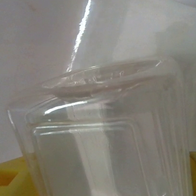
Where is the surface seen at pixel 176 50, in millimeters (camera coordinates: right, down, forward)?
(40, -25, 94)

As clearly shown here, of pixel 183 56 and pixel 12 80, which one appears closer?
pixel 183 56

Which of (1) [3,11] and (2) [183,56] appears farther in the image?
(1) [3,11]

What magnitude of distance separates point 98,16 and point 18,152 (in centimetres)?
12.0

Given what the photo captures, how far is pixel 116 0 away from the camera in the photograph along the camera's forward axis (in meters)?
0.100

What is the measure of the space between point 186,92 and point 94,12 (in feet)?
0.221

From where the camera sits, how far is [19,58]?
0.432 feet

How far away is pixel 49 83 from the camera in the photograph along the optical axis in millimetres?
128

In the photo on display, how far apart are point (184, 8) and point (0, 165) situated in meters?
0.108

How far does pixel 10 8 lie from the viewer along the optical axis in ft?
0.406

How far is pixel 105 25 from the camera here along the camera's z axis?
0.345 feet

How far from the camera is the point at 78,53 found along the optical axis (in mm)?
116

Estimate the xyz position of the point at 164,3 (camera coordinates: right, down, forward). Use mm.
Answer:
(33, -48, 91)

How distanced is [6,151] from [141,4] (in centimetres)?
14.8

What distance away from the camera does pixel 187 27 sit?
89 millimetres

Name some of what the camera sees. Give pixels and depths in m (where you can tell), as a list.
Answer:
- bench (22, 35): 0.126 m
- clear bottle (109, 122)

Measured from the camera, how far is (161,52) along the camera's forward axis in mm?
97

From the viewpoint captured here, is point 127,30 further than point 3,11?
No
